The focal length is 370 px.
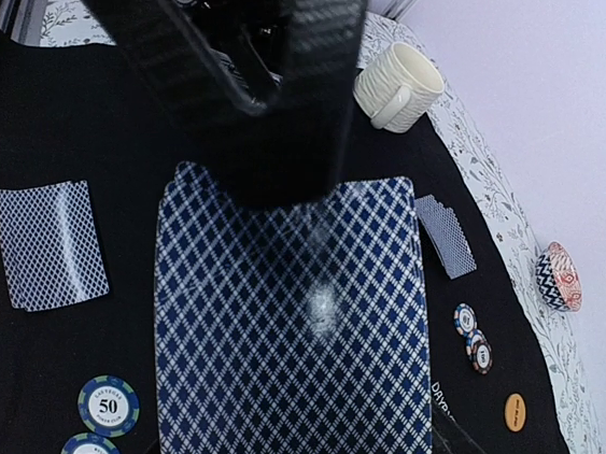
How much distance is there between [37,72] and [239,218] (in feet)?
1.017

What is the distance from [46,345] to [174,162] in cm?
17.2

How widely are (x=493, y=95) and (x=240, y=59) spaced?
2.075 ft

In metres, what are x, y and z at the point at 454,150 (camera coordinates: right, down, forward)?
(0.242, -0.122, 0.542)

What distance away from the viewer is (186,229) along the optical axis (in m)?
0.073

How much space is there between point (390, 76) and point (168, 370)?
419 millimetres

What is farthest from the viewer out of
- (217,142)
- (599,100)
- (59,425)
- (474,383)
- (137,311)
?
(599,100)

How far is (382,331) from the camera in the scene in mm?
75

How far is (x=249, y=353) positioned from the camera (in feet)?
0.227

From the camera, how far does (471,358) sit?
35.5 cm

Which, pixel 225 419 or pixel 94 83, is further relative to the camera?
pixel 94 83

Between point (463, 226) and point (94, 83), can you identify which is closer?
point (94, 83)

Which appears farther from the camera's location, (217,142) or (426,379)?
(426,379)

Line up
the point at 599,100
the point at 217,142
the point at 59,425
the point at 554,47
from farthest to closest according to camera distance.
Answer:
1. the point at 554,47
2. the point at 599,100
3. the point at 59,425
4. the point at 217,142

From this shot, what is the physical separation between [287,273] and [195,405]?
0.108ft

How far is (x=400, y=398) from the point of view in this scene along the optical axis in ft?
0.229

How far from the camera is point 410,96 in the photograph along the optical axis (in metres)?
0.395

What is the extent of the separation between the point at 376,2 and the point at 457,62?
22.5 centimetres

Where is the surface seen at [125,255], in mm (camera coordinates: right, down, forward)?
(-124, 20, 235)

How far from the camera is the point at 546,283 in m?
0.450

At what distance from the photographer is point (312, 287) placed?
0.251ft

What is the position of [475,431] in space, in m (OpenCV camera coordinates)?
(0.181, 0.218, 0.317)

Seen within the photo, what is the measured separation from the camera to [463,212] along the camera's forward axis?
46.8cm
